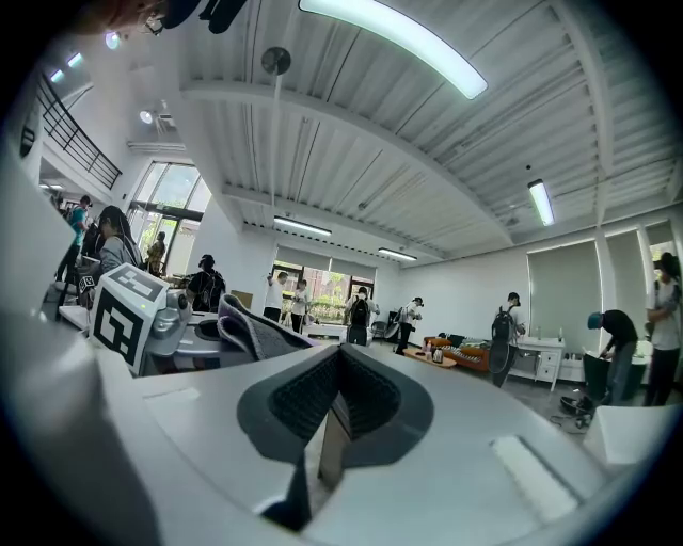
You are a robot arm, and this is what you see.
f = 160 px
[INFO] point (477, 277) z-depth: 3.28 m
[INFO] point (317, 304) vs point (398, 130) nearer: point (398, 130)
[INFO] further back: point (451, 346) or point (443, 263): point (443, 263)
